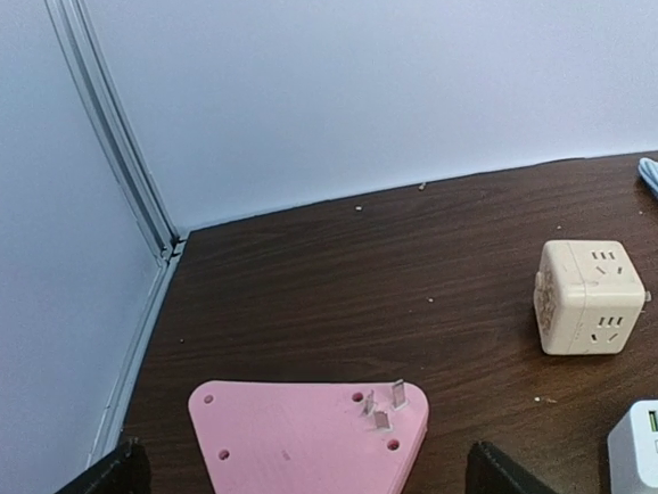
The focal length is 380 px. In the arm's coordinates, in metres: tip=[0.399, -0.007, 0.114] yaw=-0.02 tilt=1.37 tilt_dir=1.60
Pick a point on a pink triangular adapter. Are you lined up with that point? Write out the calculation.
Pink triangular adapter: pixel (294, 452)
Going straight down, the gripper lands: below the image
Offset right in the image ≈ -0.024 m
Offset up in the image ≈ 0.043 m
Image right, in the arm's axes = (cos(yaw), sin(yaw)) = (cos(-0.02), sin(-0.02)) = (1.000, -0.020)
Image up, in the arm's axes = (-sin(yaw), cos(yaw)) = (0.020, 1.000)
Move = offset right × image right + offset up × image up = -0.024 × (1.000, -0.020) + 0.043 × (0.020, 1.000) = (-0.023, 0.043) m
Goal = tip + move = (0.399, -0.007) + (-0.023, 0.043) = (0.376, 0.036) m
Distance to move = √((-0.023)² + 0.043²) = 0.049 m
Lined up (within 0.02 m)? 0.049 ≥ 0.02, so no
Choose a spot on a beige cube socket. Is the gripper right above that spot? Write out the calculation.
Beige cube socket: pixel (593, 295)
Going straight down, the gripper lands: below the image
Offset right in the image ≈ 0.151 m
Offset up in the image ≈ 0.085 m
Image right, in the arm's axes = (cos(yaw), sin(yaw)) = (cos(-0.02), sin(-0.02)) = (1.000, -0.020)
Image up, in the arm's axes = (-sin(yaw), cos(yaw)) = (0.020, 1.000)
Move = offset right × image right + offset up × image up = 0.151 × (1.000, -0.020) + 0.085 × (0.020, 1.000) = (0.153, 0.082) m
Goal = tip + move = (0.399, -0.007) + (0.153, 0.082) = (0.552, 0.075) m
Distance to move = √(0.153² + 0.082²) = 0.174 m
Lined up (within 0.02 m)? 0.174 ≥ 0.02, so no
